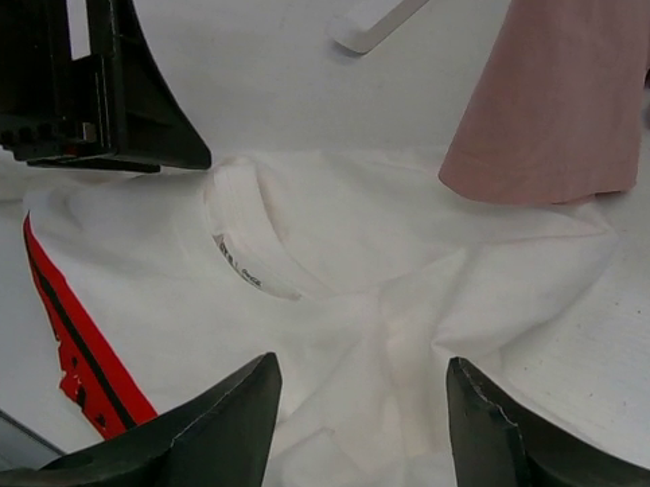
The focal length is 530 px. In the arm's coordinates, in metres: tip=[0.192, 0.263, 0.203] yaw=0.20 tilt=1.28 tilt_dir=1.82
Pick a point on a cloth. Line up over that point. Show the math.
Cloth: at (549, 129)
Spot straight below the gripper: (426, 455)
Offset right in the image ~ 0.078 m
Offset up in the image ~ 0.148 m
Image right, in the arm's axes = (cos(yaw), sin(yaw)) = (cos(0.20), sin(0.20)) = (0.980, 0.199)
Image up, in the arm's axes = (-sin(yaw), cos(yaw)) = (-0.199, 0.980)
Move = offset right * image right + offset up * image up = 0.078 * (0.980, 0.199) + 0.148 * (-0.199, 0.980) = (0.047, 0.161) m
Target = tip + move = (0.192, 0.263) + (0.047, 0.161) = (0.239, 0.424) m
Length of the move = sqrt(0.047**2 + 0.161**2) = 0.168 m
Lined up to begin with (within 0.02 m)? 0.168 >= 0.02, so no
